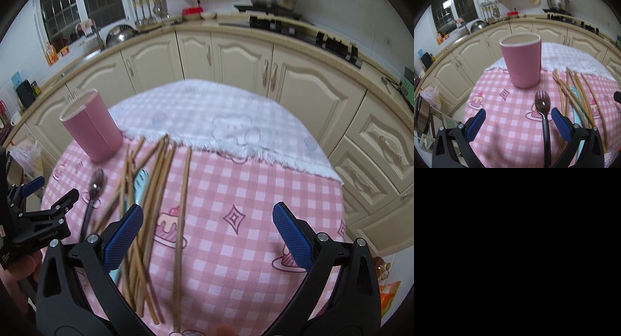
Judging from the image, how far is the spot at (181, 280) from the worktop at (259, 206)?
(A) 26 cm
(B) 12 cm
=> (B)
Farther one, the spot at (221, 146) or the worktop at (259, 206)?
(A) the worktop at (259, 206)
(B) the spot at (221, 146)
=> (B)
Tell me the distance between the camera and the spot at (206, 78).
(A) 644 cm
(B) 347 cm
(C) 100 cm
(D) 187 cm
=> (C)
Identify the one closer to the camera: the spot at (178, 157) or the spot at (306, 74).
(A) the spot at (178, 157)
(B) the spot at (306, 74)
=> (A)
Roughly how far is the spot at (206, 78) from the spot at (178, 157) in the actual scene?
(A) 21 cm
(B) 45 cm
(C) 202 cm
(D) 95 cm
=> (D)
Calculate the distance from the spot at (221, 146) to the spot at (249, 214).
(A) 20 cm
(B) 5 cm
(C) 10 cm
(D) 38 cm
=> (C)
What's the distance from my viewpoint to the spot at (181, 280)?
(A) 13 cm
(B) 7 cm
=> (A)
